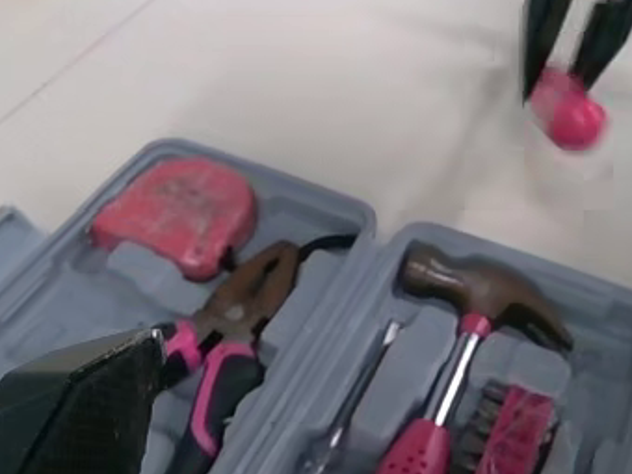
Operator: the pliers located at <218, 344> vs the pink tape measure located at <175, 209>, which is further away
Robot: The pink tape measure.
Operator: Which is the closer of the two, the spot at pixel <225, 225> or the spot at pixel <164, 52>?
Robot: The spot at pixel <225, 225>.
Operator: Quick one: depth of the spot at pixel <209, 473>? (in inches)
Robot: 9.4 inches.
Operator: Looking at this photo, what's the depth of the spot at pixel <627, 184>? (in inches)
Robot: 14.3 inches.
